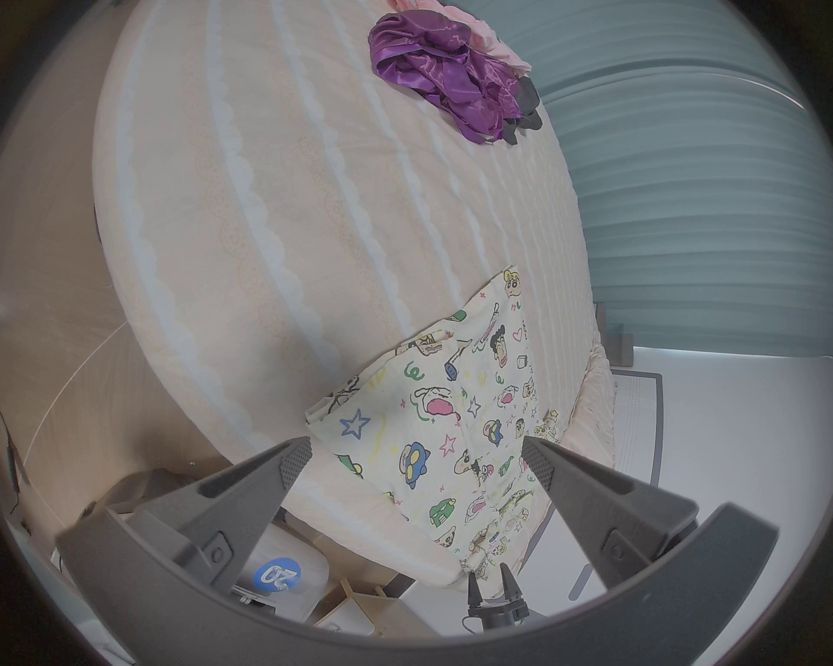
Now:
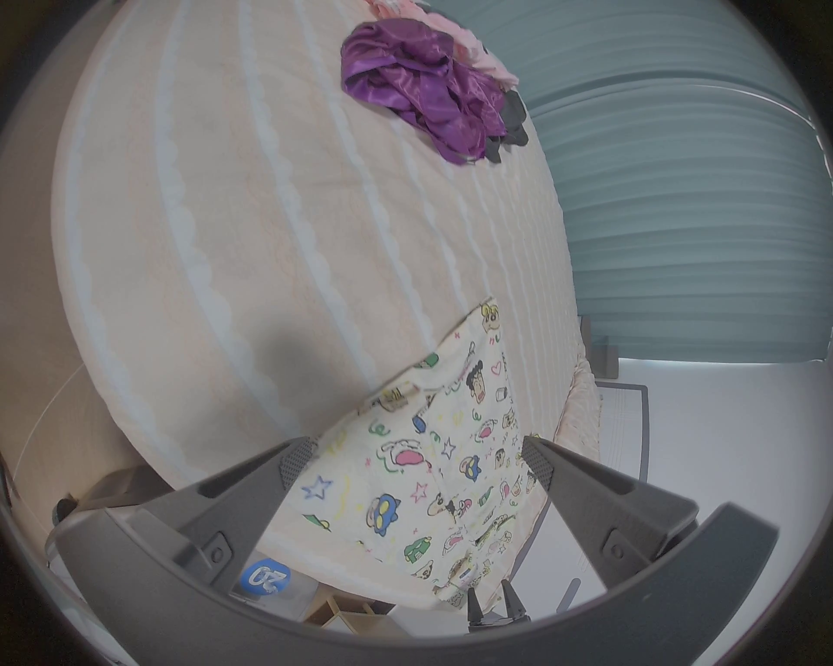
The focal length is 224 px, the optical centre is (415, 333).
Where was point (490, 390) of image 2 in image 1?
[512, 355]
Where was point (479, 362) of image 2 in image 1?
[502, 326]
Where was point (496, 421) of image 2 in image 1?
[517, 389]
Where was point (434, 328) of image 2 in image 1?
[461, 287]
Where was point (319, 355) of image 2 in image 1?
[361, 296]
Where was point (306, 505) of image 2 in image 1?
[342, 442]
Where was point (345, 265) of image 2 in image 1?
[384, 220]
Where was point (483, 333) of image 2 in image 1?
[506, 298]
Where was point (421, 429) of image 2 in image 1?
[452, 377]
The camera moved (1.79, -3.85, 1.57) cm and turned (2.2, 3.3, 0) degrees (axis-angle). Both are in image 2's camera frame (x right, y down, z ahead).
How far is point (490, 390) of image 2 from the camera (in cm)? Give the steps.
Same point in image 1: (512, 355)
Lens distortion: small
Corrected for the turn = (512, 355) rotated by (-2.2, -3.3, 0) degrees = (497, 363)
Disparity in y = 363 − 390 = -27 px
Pixels from centre = 363 − 333 = 30 px
Depth = (focal length × move down − pixels from centre × move ahead) ÷ disparity = (224 × (-3.85) − 30 × 1.57) ÷ (-27) = (-862.4 − 47.1) ÷ (-27) = -909.5 ÷ (-27) = 33.7 cm
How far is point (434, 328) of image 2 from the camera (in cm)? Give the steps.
Same point in image 1: (461, 287)
Lens distortion: small
Corrected for the turn = (461, 287) rotated by (-2.2, -3.3, 0) degrees = (447, 296)
Disparity in y = 296 − 328 = -32 px
Pixels from centre = 296 − 333 = -37 px
Depth = (focal length × move down − pixels from centre × move ahead) ÷ disparity = (224 × (-3.85) − (-37) × 1.57) ÷ (-32) = (-862.4 − (-58.09)) ÷ (-32) = -804.31 ÷ (-32) = 25.1 cm
